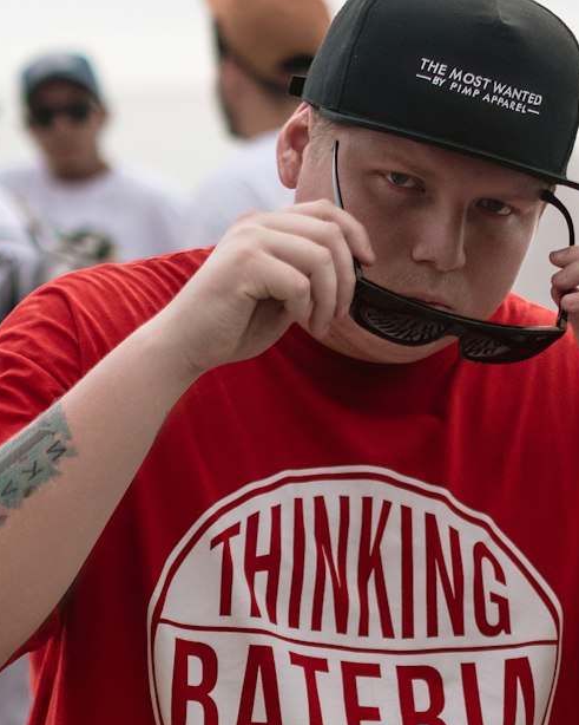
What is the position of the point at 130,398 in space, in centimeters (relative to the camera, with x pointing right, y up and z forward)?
(-11, -3, 107)

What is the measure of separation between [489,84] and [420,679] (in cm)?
48

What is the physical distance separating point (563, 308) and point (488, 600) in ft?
0.83

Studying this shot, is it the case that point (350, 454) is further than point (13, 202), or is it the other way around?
point (13, 202)

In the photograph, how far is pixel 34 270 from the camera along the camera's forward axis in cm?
341

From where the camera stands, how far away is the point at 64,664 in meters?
1.24

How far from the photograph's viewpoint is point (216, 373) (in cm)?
126

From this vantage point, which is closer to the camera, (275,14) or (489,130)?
(489,130)

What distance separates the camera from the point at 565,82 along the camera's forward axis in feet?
3.99

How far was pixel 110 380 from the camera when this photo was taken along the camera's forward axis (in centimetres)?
108

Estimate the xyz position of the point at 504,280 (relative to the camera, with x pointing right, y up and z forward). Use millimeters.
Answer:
(182, 69, 1249)

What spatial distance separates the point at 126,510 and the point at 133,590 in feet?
0.22

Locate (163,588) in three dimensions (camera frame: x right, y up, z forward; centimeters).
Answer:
(-10, -18, 120)

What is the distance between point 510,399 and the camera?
1.32m

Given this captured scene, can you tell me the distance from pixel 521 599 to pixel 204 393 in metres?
0.32

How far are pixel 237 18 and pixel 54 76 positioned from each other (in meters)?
1.46

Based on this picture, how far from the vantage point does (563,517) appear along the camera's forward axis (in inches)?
50.4

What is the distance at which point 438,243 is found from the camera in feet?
3.93

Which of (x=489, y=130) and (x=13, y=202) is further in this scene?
(x=13, y=202)

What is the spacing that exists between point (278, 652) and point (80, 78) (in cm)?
370

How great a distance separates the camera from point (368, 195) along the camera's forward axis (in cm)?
120
